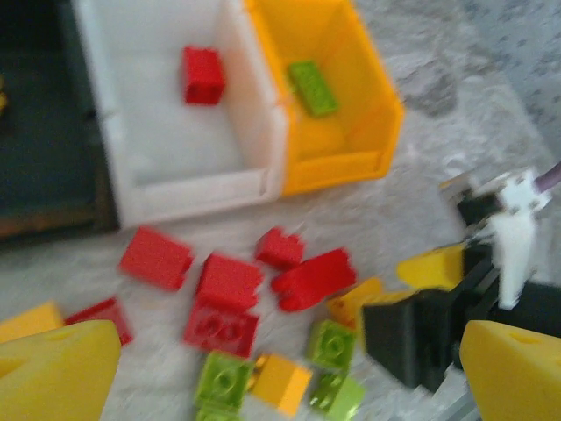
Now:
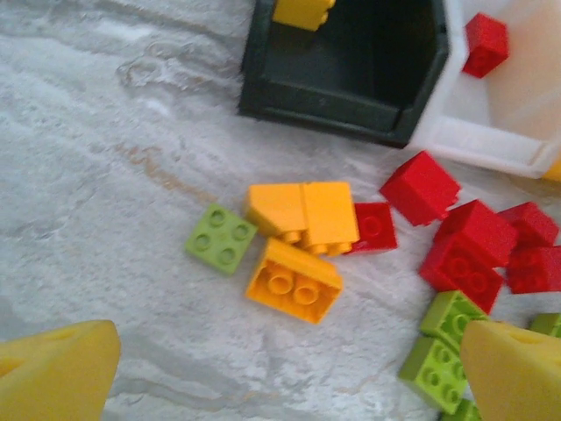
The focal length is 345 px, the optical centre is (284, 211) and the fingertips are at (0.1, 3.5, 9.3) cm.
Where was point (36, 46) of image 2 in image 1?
out of view
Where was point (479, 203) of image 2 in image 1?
[213, 258]
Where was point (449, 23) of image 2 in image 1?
[98, 103]
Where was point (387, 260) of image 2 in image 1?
[146, 342]
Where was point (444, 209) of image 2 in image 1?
[182, 274]
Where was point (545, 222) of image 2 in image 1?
[290, 243]
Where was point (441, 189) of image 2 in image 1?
[169, 258]
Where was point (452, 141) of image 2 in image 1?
[170, 205]
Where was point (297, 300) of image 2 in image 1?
out of view
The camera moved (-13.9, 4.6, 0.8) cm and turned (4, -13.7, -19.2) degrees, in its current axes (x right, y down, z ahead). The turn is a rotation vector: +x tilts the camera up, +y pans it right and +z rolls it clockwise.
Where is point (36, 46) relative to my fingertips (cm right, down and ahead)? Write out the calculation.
In image 1: out of view, so can't triangulate
Depth by eye ~ 22.1 cm
Right of the camera ~ -16.1 cm
Down from the camera ~ -10.7 cm
From the fingertips = (right, down, depth) - fingertips = (-16.1, -10.7, 22.1) - (0.1, 3.5, 9.3) = (-16.2, -14.2, 12.8) cm
If I closed now, would that point be between the fingertips? no
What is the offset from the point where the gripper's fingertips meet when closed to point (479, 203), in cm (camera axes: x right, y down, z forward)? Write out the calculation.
In image 1: (213, 258)
Lens distortion: small
Without the rotation = (213, 258) rotated by (-4, 13.7, 19.2) degrees = (279, 269)
Parallax in x = 279 - 479 = -200 px
Pixels from centre = 279 - 284 = -5 px
Depth = (focal length * move right - pixels from centre * move ahead) / parallax = (345 * (-13.9) - (-5) * 0.8) / (-200) = (-4795.5 - (-4)) / (-200) = -4791.5 / (-200) = 24.0 cm
Right of the camera = (x - centre x) * depth / focal length = (479 - 284) * 24.0 / 345 = 13.6 cm
Down from the camera = (y - centre y) * depth / focal length = (203 - 211) * 24.0 / 345 = -0.6 cm
From the fingertips = (right, down, depth) - fingertips = (13.6, -0.6, 24.0) - (0.1, 3.5, 9.3) = (13.5, -4.1, 14.7) cm
If I closed now, would that point be between the fingertips? no
